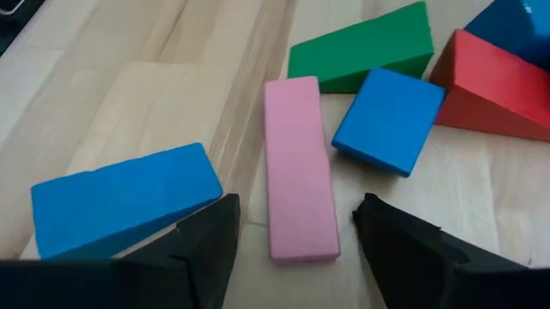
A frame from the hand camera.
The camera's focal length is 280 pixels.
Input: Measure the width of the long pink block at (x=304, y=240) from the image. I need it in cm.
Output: 2.3
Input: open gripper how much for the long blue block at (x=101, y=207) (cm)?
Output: 3.3
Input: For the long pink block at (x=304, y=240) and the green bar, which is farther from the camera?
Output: green bar
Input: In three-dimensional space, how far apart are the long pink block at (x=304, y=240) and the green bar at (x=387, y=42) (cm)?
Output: 8.9
